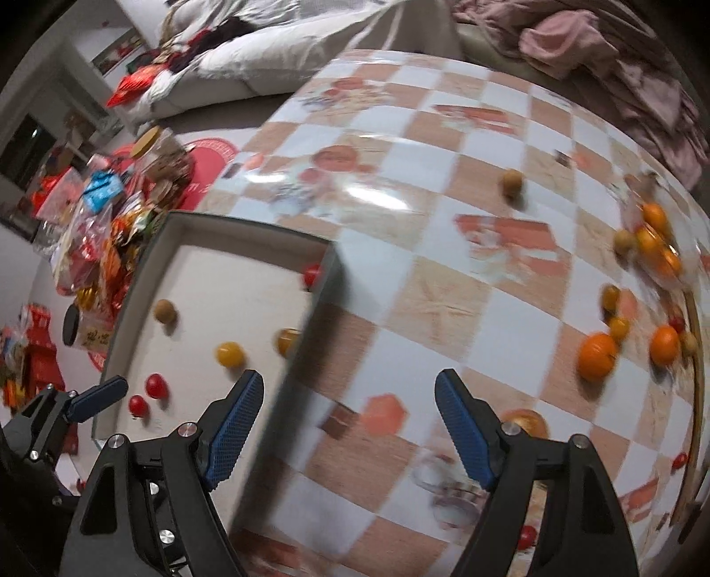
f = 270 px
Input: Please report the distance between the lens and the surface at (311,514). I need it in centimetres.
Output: Approx. 16.2 centimetres.
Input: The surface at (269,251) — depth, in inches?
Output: Approx. 9.2 inches.
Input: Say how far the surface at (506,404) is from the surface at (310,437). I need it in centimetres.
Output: Approx. 14.4 centimetres.
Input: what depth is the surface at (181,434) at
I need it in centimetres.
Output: Approx. 6.9 centimetres.
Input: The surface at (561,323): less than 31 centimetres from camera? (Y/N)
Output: Y.
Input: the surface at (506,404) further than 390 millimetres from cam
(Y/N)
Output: N.
